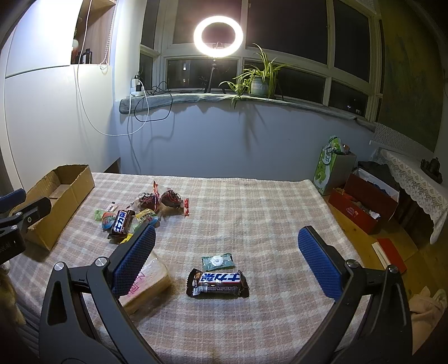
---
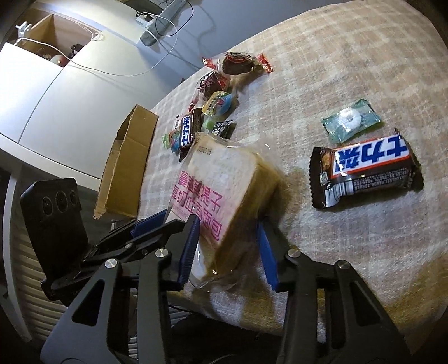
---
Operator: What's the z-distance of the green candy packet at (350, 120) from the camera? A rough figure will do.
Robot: Around 96 millimeters
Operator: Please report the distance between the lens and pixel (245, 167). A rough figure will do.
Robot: Around 108 millimeters
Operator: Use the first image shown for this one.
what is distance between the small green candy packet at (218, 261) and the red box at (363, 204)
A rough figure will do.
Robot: Around 797 millimeters
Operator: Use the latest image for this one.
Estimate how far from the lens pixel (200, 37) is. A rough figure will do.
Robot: Around 555 millimeters
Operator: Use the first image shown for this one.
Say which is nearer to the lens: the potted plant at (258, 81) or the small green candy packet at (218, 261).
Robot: The small green candy packet
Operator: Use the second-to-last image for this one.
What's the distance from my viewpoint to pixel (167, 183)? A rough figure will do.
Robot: Around 424 millimeters
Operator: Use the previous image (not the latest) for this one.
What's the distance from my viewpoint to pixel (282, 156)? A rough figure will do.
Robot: Around 866 millimeters
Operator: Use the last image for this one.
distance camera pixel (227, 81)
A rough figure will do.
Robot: Around 201 millimeters
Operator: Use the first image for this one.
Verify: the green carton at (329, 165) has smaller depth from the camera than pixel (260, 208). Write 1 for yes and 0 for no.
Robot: 0
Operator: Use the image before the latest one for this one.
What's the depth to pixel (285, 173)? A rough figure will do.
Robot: Around 913 millimeters
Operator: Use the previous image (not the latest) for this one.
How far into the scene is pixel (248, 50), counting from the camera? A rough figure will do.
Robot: Around 1198 millimeters
